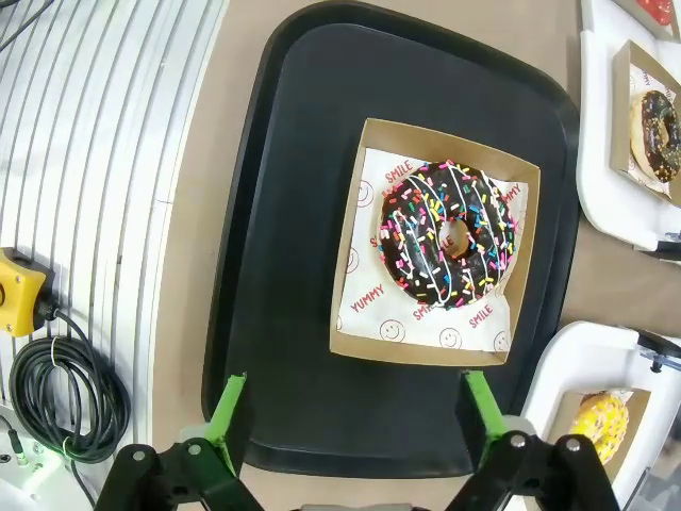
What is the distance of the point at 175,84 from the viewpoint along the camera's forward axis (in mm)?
362

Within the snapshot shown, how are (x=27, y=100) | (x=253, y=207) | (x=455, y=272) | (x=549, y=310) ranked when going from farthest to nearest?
1. (x=27, y=100)
2. (x=549, y=310)
3. (x=253, y=207)
4. (x=455, y=272)

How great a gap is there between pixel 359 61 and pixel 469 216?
0.443 ft

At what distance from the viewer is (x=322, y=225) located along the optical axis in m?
0.26

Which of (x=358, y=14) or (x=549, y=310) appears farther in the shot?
(x=549, y=310)

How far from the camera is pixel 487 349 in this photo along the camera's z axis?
26.4 centimetres

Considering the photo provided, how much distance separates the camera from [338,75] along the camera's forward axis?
9.78 inches

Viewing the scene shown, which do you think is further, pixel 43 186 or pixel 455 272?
pixel 43 186

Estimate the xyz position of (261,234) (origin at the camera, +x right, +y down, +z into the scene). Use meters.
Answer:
(-0.053, -0.019, 0.253)

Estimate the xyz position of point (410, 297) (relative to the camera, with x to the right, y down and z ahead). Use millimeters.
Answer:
(47, 23, 257)

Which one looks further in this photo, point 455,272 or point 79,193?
point 79,193

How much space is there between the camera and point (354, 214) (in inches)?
9.58

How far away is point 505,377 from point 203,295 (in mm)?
248

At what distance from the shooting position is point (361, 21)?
24.3 cm

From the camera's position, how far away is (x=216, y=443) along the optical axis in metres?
0.10

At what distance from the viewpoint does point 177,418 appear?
254 mm

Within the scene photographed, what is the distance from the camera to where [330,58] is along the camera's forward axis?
0.807ft

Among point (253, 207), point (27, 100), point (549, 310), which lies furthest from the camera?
point (27, 100)

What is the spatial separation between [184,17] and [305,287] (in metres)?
0.35

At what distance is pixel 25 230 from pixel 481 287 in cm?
48.7

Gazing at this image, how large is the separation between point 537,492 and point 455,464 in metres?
0.23

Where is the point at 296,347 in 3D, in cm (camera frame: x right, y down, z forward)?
(-3.1, 5.9, 26.4)

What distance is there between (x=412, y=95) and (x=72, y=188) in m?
0.37
